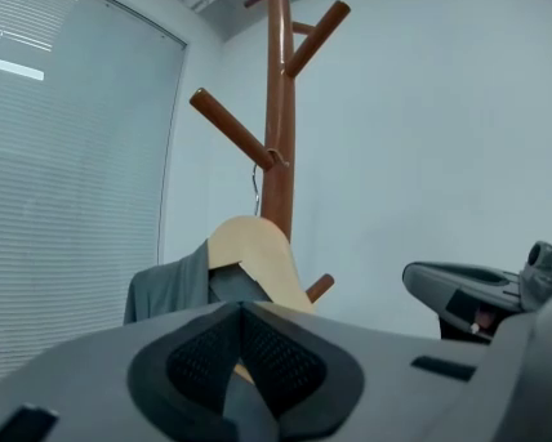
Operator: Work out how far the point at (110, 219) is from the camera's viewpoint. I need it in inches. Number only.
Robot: 21.8
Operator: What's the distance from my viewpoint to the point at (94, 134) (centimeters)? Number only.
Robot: 47.7
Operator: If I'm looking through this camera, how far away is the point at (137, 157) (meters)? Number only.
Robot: 0.636
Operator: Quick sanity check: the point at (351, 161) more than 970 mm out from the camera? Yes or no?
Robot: No
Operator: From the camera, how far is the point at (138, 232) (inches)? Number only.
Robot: 25.8
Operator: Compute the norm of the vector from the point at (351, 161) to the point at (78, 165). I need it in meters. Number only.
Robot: 0.980
